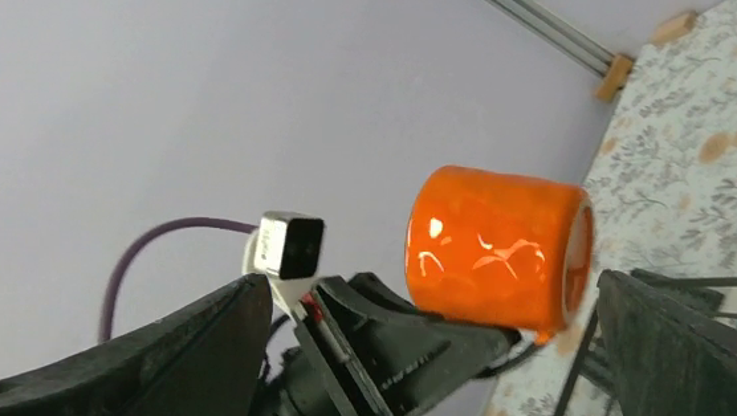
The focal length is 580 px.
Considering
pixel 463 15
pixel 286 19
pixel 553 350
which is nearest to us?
pixel 553 350

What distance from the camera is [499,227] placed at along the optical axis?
0.285 meters

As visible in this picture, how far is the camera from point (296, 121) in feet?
2.705

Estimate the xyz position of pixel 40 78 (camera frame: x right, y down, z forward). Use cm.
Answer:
(-40.5, -16.1, 76.5)

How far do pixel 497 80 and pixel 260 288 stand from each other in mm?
814

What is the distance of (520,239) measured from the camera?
0.279 meters

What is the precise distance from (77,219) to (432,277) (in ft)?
1.986

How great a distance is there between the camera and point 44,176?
757 millimetres

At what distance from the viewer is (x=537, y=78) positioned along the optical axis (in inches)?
35.69

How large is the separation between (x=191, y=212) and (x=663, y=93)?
0.644 m

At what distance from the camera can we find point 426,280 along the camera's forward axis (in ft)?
1.001

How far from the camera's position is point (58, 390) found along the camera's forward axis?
7.8cm

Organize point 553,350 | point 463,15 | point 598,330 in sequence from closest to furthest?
point 598,330, point 553,350, point 463,15

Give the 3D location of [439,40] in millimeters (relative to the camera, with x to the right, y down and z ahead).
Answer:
(111, -258, 877)

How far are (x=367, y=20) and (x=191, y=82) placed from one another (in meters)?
0.265

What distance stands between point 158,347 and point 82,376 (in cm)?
1.4

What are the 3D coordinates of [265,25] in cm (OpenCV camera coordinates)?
(-14.0, -25.5, 82.7)

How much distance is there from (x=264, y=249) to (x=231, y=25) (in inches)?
20.80

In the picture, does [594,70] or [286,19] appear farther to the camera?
[594,70]

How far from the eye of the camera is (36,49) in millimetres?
767

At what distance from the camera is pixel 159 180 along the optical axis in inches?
30.85

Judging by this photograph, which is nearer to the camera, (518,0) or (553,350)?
(553,350)

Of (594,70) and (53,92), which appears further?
(594,70)
